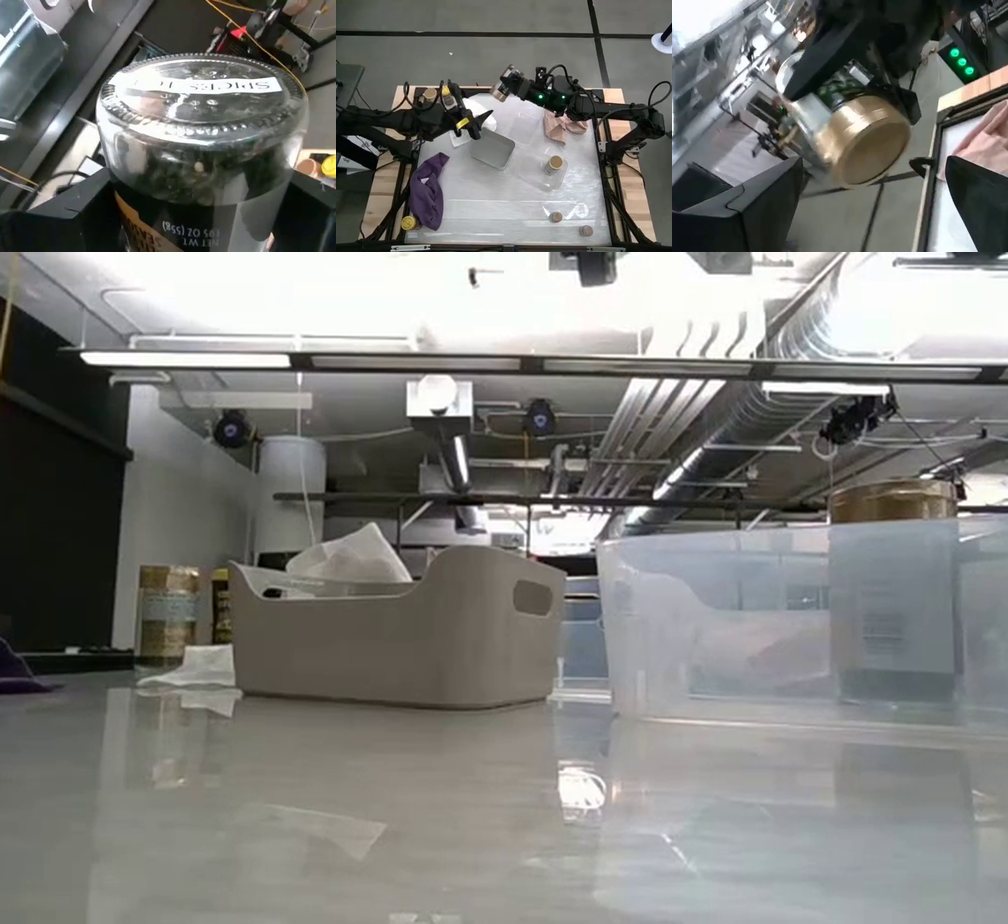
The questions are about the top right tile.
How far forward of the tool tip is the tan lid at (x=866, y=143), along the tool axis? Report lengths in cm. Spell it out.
two centimetres

